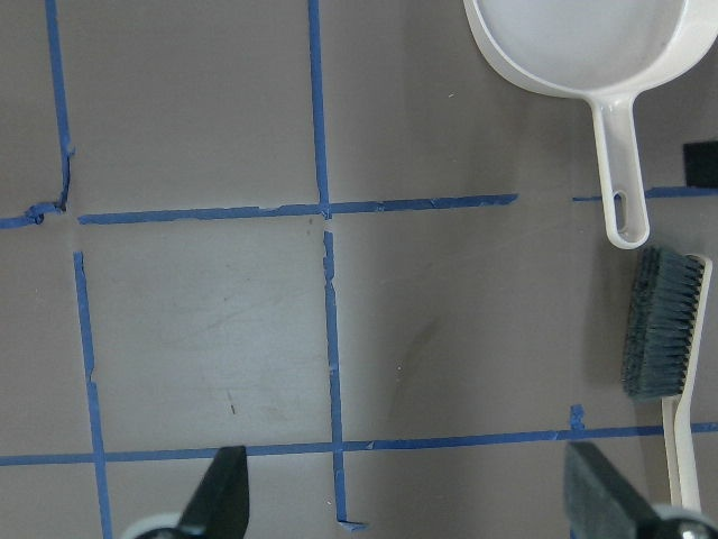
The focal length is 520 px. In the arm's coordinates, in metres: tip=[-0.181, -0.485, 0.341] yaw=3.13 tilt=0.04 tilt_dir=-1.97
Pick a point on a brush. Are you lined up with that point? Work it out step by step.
Brush: pixel (669, 297)
Where the gripper would land: (371, 304)
Gap right in the image ~ 0.283 m
Gap up in the image ~ 0.002 m
Image right, in the arm's axes = (cos(yaw), sin(yaw)) = (cos(3.13), sin(3.13)) = (-1.000, 0.012)
Image up, in the arm's axes = (-sin(yaw), cos(yaw)) = (-0.012, -1.000)
Move = gap right * image right + gap up * image up = 0.283 * (-1.000, 0.012) + 0.002 * (-0.012, -1.000) = (-0.283, 0.001) m
Target = tip + move = (-0.181, -0.485) + (-0.283, 0.001) = (-0.464, -0.484) m
Length of the move = sqrt((-0.283)**2 + 0.001**2) = 0.283 m
Lined up (within 0.02 m)? 0.283 >= 0.02, so no
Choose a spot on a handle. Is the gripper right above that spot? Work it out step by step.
Handle: pixel (617, 148)
Where the gripper would land: (371, 304)
Gap right in the image ~ 0.210 m
Gap up in the image ~ 0.136 m
Image right, in the arm's axes = (cos(yaw), sin(yaw)) = (cos(3.13), sin(3.13)) = (-1.000, 0.012)
Image up, in the arm's axes = (-sin(yaw), cos(yaw)) = (-0.012, -1.000)
Move = gap right * image right + gap up * image up = 0.210 * (-1.000, 0.012) + 0.136 * (-0.012, -1.000) = (-0.212, -0.133) m
Target = tip + move = (-0.181, -0.485) + (-0.212, -0.133) = (-0.393, -0.618) m
Length of the move = sqrt((-0.212)**2 + (-0.133)**2) = 0.250 m
Lined up (within 0.02 m)? 0.250 >= 0.02, so no
